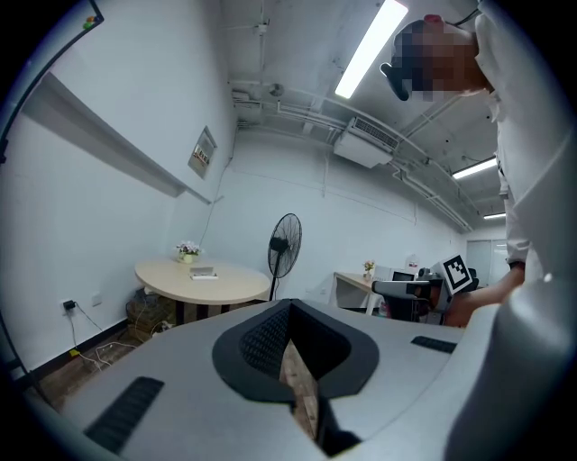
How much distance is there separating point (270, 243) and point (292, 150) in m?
1.913

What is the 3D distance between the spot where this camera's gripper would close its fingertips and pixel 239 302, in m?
0.652

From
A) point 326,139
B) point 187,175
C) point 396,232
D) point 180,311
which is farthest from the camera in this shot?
point 396,232

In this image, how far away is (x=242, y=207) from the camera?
2220 mm

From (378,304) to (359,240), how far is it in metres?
1.555

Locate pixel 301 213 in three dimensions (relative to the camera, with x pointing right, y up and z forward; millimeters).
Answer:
(216, 305, 2363)

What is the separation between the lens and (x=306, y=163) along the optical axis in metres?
2.456

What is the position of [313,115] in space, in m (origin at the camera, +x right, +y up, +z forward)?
(0.407, 1.965, 1.867)

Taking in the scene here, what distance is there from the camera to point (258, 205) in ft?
7.435

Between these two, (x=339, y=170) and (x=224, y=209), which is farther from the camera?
(x=339, y=170)

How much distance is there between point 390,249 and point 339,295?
159.0 centimetres

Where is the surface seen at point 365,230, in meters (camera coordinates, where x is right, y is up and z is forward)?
(1.550, 0.003, 2.538)

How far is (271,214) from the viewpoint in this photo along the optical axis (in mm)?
2289

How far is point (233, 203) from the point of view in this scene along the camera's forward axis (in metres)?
2.201

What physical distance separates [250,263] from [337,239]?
5.286 feet

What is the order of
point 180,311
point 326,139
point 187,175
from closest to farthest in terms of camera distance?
point 180,311
point 187,175
point 326,139

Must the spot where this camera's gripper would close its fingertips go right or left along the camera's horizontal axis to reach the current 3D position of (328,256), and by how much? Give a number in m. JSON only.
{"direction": "right", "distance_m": 0.702}

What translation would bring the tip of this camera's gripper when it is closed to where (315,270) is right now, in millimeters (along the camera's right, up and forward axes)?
(463, -647, 2203)

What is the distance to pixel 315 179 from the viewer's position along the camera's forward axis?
8.063ft

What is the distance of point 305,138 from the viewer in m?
2.363

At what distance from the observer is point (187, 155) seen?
1.142 m

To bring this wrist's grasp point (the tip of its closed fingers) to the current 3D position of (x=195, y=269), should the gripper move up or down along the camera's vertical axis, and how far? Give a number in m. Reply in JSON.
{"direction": "down", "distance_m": 0.201}

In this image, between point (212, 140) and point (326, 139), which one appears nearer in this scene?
point (212, 140)

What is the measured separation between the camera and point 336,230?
7.998ft

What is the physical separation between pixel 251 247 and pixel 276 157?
172.9 centimetres

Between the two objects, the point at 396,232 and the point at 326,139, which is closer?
the point at 326,139

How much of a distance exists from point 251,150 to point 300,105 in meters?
1.197
